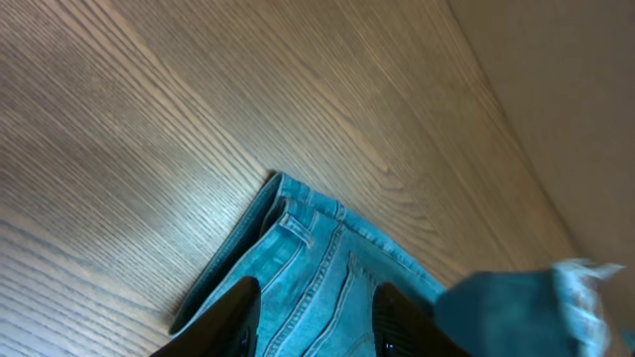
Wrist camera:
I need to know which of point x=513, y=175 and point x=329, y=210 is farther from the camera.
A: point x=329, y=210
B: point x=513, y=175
B: point x=513, y=175
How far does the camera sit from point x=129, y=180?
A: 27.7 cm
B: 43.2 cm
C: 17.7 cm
A: 27.7 cm
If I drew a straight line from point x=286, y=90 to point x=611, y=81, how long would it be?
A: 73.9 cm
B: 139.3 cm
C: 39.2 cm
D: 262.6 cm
C: 39.2 cm
